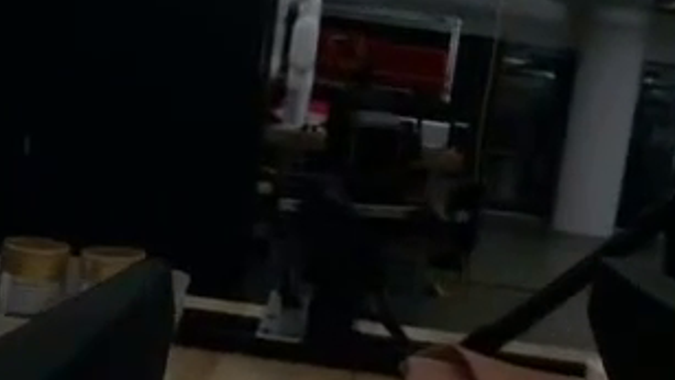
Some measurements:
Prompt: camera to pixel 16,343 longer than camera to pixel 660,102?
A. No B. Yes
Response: A.

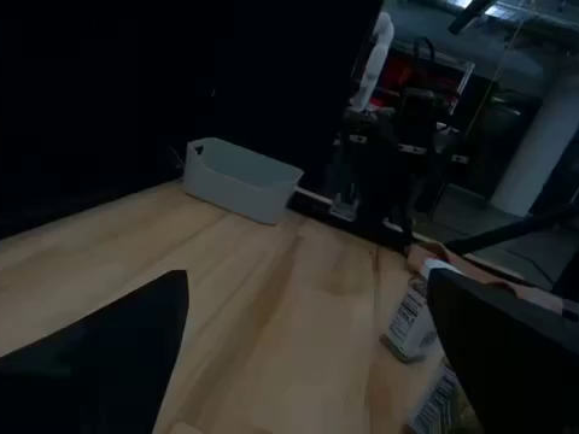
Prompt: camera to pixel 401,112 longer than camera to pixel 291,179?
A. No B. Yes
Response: A.

